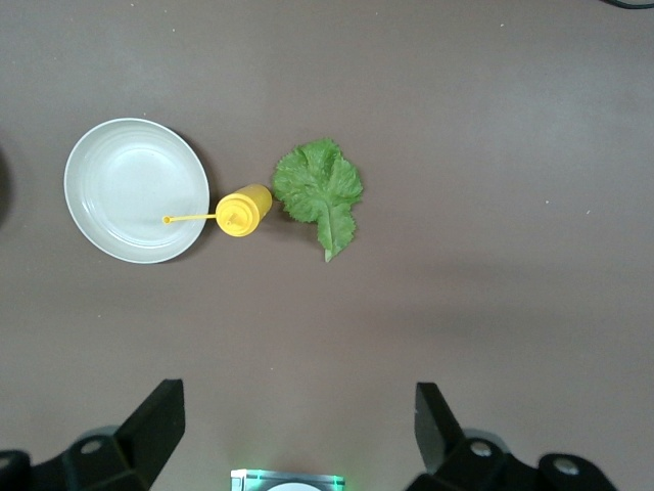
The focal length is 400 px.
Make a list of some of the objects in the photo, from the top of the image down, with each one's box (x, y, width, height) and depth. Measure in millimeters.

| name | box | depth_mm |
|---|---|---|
| white plate | [64, 119, 145, 145] | 551 |
| green leaf | [273, 139, 90, 123] | 552 |
| yellow sauce bottle | [216, 184, 56, 53] | 418 |

